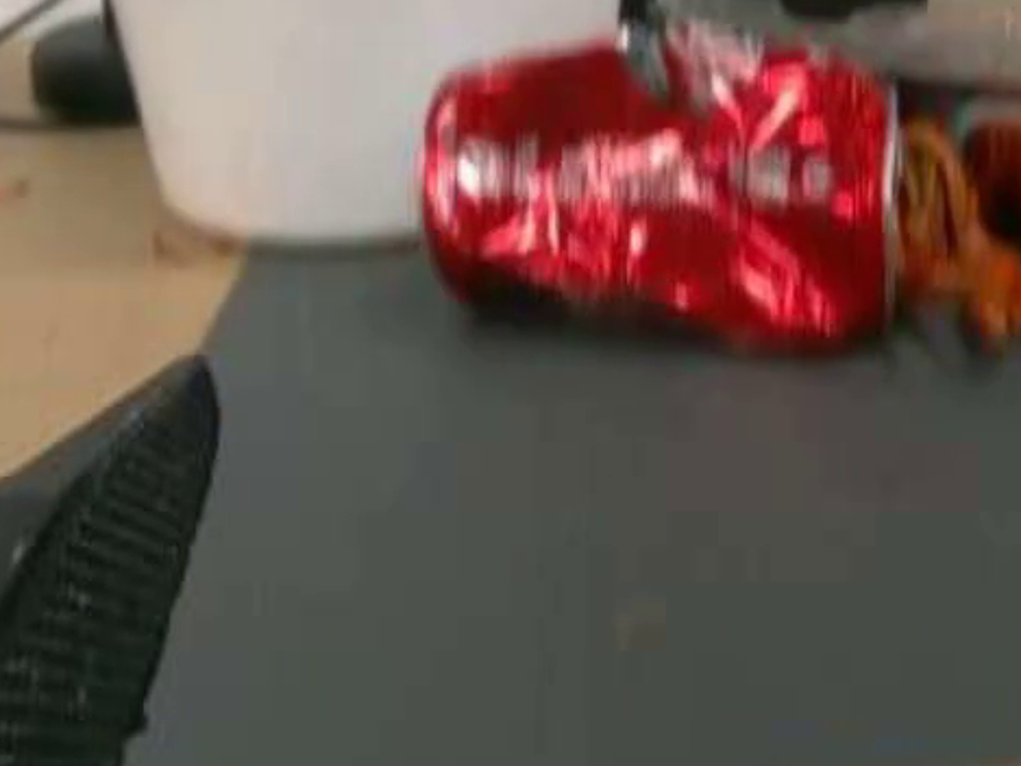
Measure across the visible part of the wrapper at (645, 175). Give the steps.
True span ≈ 13.8 cm
Opposite edges: (423, 143), (895, 211)
Span in pixels = √((895 − 423)² + (211 − 143)²) = 477 px
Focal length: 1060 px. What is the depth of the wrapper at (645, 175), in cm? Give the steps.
Depth = focal length × true span / span in pixels = 1060 × 13.8 / 477 = 30.7 cm
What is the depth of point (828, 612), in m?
0.218
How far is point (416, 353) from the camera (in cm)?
32.0
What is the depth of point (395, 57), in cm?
35.8
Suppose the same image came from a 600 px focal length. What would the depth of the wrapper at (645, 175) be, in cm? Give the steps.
Depth = focal length × true span / span in pixels = 600 × 13.8 / 477 = 17.4 cm
